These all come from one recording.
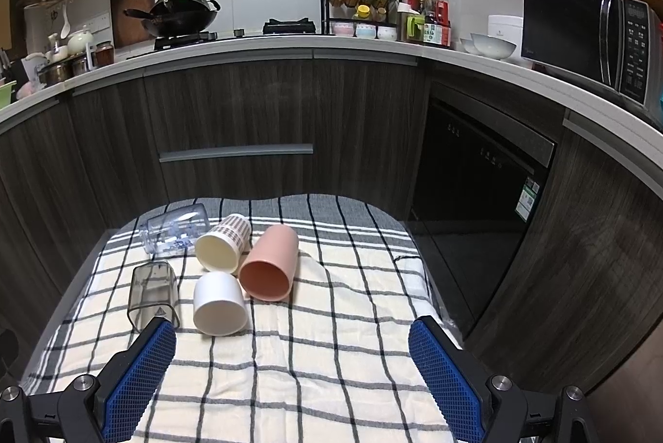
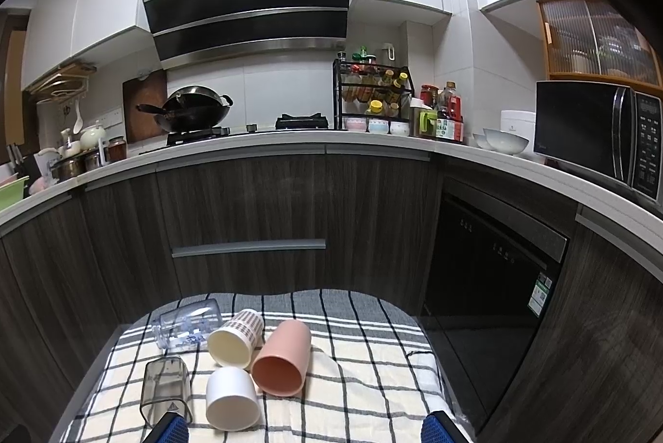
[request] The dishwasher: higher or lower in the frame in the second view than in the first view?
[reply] lower
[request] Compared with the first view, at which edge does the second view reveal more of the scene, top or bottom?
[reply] top
